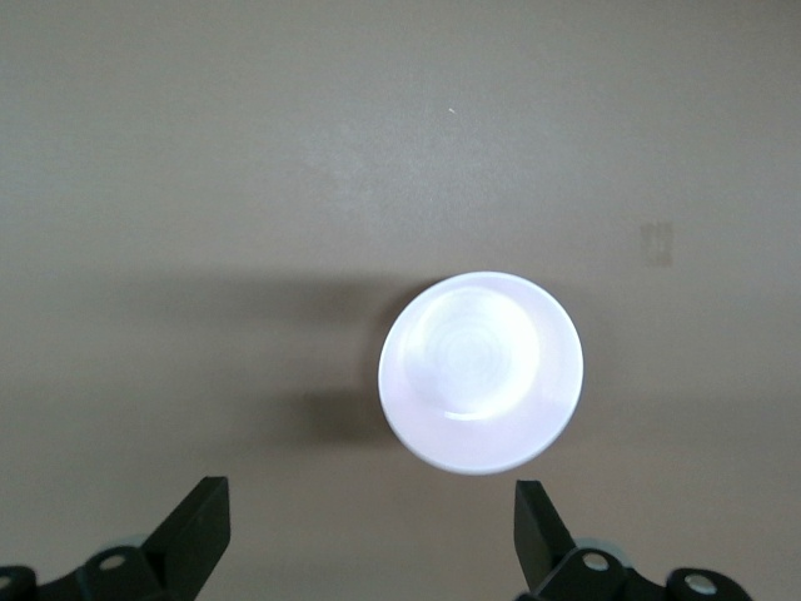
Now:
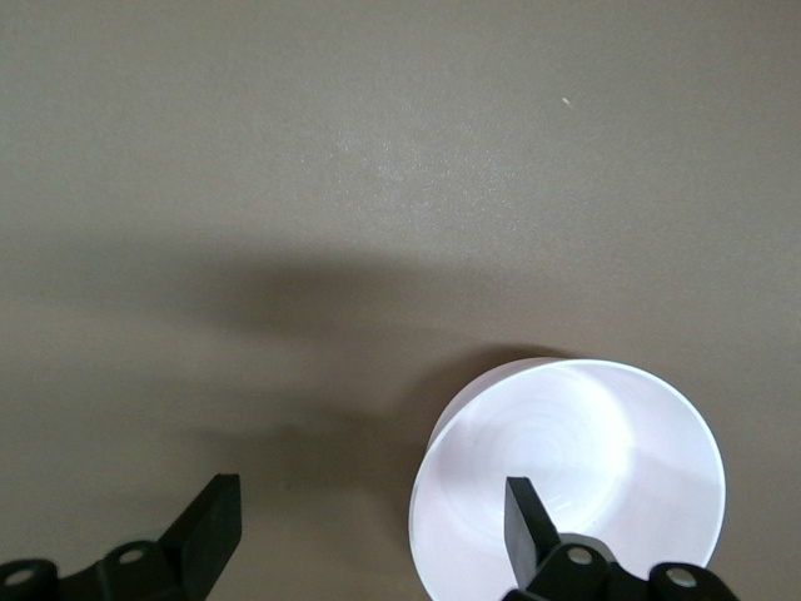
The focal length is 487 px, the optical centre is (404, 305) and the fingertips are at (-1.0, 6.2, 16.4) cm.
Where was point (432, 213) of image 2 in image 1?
[374, 197]
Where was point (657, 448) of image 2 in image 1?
[547, 339]
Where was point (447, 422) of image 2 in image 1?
[401, 341]
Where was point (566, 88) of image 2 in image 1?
[451, 101]
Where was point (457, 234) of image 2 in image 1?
[392, 209]
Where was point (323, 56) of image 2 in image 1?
[287, 106]
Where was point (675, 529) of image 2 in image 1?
[558, 393]
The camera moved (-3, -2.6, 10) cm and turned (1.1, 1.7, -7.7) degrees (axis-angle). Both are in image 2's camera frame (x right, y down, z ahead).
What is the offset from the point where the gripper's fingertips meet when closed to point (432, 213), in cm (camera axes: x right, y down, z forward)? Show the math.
Same point in image 1: (374, 197)
Lens distortion: small
Without the rotation = (374, 197) rotated by (-1.1, -1.7, 7.7) degrees = (374, 203)
Parallax in x = 374 - 432 = -58 px
Pixels from centre = 374 - 404 = -30 px
Depth = (focal length × move right - pixels from centre × move ahead) / parallax = (487 × (-3) - (-30) × 10) / (-58) = (-1461 - (-300)) / (-58) = -1161 / (-58) = 20.0 cm
Right of the camera = (x - centre x) × depth / focal length = (432 - 404) × 20.0 / 487 = 1.1 cm
Down from the camera = (y - centre y) × depth / focal length = (213 - 305) × 20.0 / 487 = -3.8 cm
From the fingertips = (right, down, depth) - fingertips = (1.1, -3.8, 20.0) - (-1.0, 6.2, 16.4) = (2.1, -10.0, 3.6) cm
Between the fingers? no
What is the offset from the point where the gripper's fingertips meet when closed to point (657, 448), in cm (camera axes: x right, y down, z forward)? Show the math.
Same point in image 1: (547, 339)
Lens distortion: small
Without the rotation = (547, 339) rotated by (-1.1, -1.7, 7.7) degrees = (525, 366)
Parallax in x = 525 - 657 = -132 px
Pixels from centre = 525 - 404 = 121 px
Depth = (focal length × move right - pixels from centre × move ahead) / parallax = (487 × (-3) - 121 × 10) / (-132) = (-1461 - 1210) / (-132) = -2671 / (-132) = 20.2 cm
Right of the camera = (x - centre x) × depth / focal length = (657 - 404) × 20.2 / 487 = 10.5 cm
Down from the camera = (y - centre y) × depth / focal length = (448 - 305) × 20.2 / 487 = 5.9 cm
From the fingertips = (right, down, depth) - fingertips = (10.5, 5.9, 20.2) - (-1.0, 6.2, 16.4) = (11.5, -0.3, 3.8) cm
Between the fingers? no
